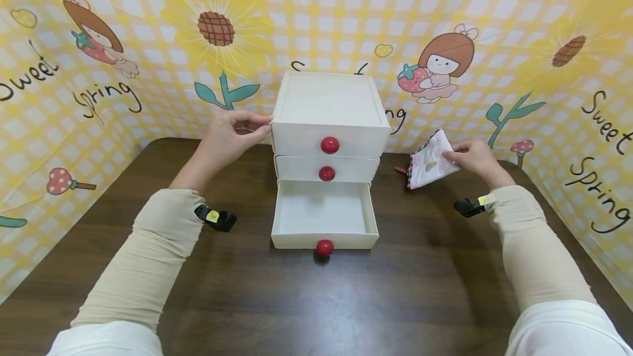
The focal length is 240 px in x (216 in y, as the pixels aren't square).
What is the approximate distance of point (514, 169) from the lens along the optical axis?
64.8 cm

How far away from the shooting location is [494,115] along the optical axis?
0.539 meters

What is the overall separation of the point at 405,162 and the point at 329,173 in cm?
29.6

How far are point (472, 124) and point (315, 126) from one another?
1.343 feet

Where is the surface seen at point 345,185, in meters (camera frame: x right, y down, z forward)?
(0.043, 0.019, 0.567)

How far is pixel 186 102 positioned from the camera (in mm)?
527

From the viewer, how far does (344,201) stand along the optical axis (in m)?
0.525

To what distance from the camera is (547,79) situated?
480 mm

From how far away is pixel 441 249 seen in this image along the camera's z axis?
18.28 inches

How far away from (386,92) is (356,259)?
1.286 feet

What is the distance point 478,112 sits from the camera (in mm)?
531

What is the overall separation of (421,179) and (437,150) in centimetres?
7.7

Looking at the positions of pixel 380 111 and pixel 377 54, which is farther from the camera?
pixel 377 54

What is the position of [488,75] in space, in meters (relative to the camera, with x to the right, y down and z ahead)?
(0.309, -0.217, 0.460)

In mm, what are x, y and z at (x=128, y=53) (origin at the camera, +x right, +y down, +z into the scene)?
(-358, -251, 436)

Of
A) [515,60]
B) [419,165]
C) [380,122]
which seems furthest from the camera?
[419,165]

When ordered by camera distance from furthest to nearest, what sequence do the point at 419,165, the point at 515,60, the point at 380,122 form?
the point at 419,165 > the point at 515,60 > the point at 380,122

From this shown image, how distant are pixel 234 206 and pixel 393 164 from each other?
41.0cm

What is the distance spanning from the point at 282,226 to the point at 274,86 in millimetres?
325

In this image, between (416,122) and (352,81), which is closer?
(352,81)

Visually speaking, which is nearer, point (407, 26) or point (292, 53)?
point (407, 26)

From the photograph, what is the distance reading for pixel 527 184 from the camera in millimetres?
616

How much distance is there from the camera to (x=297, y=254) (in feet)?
1.451
